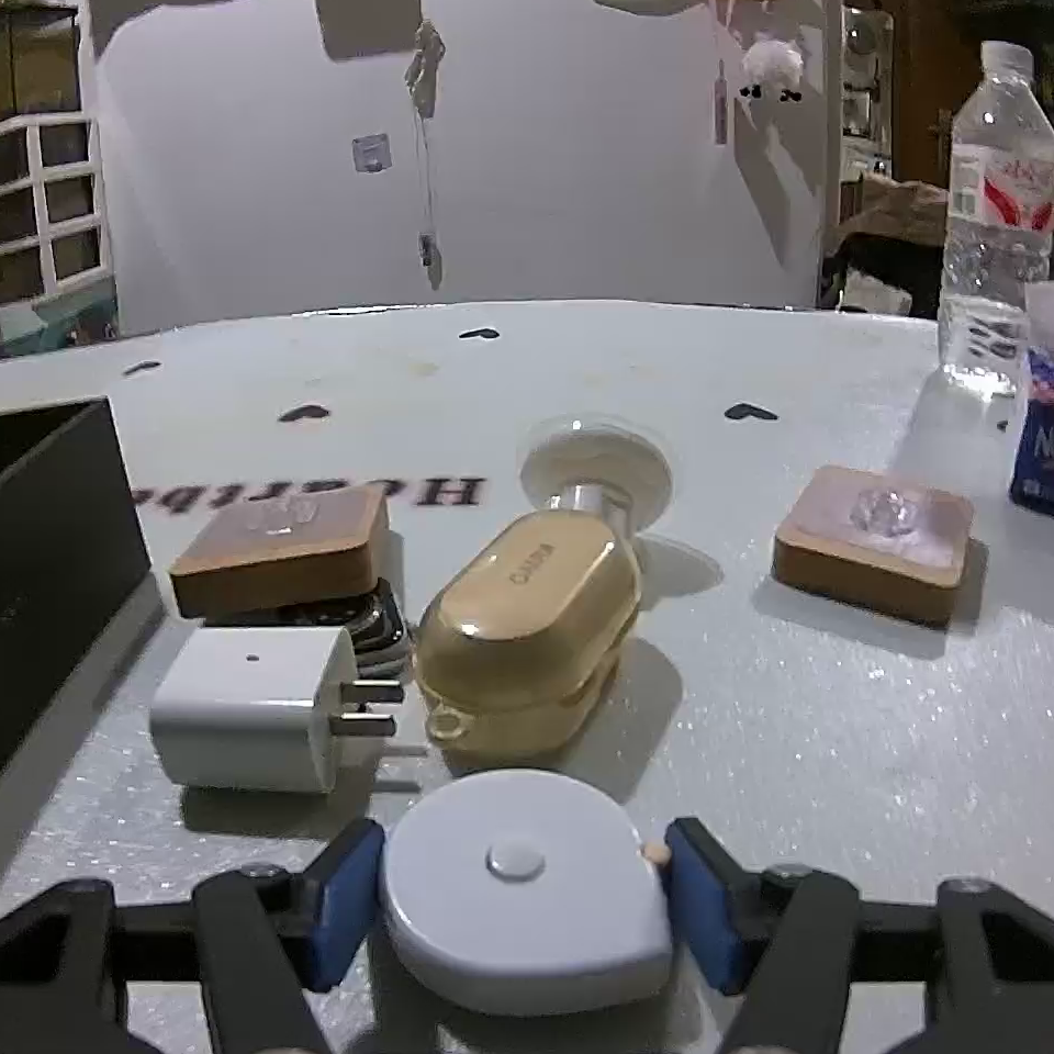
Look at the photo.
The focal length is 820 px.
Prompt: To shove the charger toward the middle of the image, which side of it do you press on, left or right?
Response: left

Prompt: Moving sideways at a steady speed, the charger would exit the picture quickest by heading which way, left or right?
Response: left

